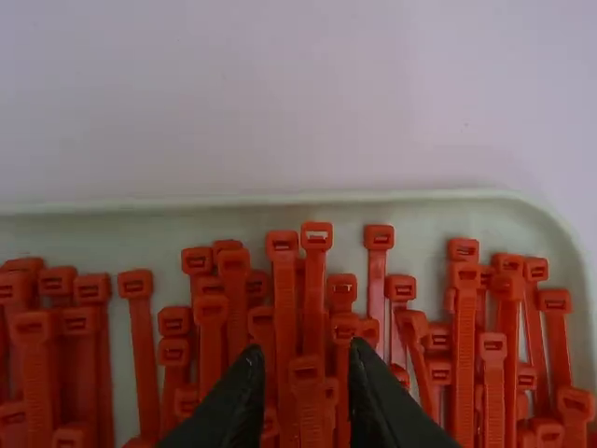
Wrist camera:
From the camera's point of view, is the spot at pixel [35, 203] more than 8 inches away? True or false?

False.

Quick one: depth of the tray at pixel [113, 229] (inches)?

4.5 inches.

What's the range from the camera to the spot at pixel [80, 79] (inches)?

4.8 inches.

Let me know the depth of the spot at pixel [47, 167]. Use inches.

4.6 inches.

From this vantage point, how far off is the spot at pixel [535, 345] (inches)?

5.0 inches.

What is the distance between the camera and the spot at pixel [341, 320] (inches)?

4.3 inches.

